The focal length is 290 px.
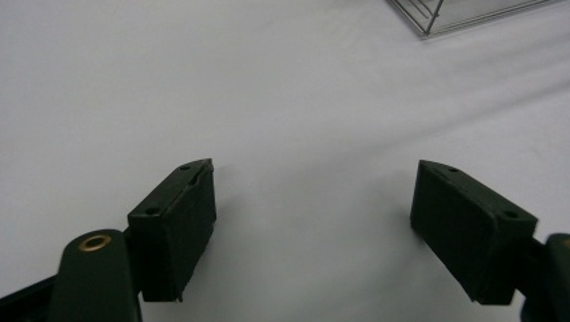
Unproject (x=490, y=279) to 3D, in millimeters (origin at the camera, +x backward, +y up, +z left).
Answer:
(-64, -26, -45)

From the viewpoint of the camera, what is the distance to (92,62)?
15.0 centimetres

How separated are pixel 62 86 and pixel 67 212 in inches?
2.77

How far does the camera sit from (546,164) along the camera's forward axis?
0.115 metres

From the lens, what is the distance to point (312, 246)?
102mm

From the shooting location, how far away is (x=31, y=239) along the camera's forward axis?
10.6 centimetres

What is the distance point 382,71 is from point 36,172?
0.522 ft

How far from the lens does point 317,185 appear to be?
0.372ft

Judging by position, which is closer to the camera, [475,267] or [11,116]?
[475,267]

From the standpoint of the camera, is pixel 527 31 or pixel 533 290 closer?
pixel 533 290

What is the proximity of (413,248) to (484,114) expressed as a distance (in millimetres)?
72

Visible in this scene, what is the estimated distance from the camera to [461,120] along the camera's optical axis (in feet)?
0.415

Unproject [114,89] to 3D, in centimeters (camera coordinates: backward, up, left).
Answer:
(-14.1, 3.5, 8.3)

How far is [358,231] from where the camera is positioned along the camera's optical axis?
104 millimetres

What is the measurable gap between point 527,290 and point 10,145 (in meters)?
0.186

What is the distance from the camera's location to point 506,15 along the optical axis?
161 mm
